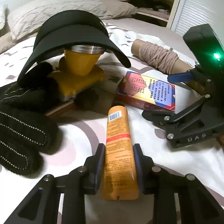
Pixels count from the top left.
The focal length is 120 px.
the orange tube at (119, 132) depth (from camera) (metres): 0.115
the box at (149, 92) depth (from camera) (metres): 0.167
the spot at pixel (131, 206) depth (from camera) (metres): 0.084
the black visor at (74, 30) depth (from camera) (metres): 0.092
the spot at pixel (211, 146) depth (from camera) (metres): 0.129
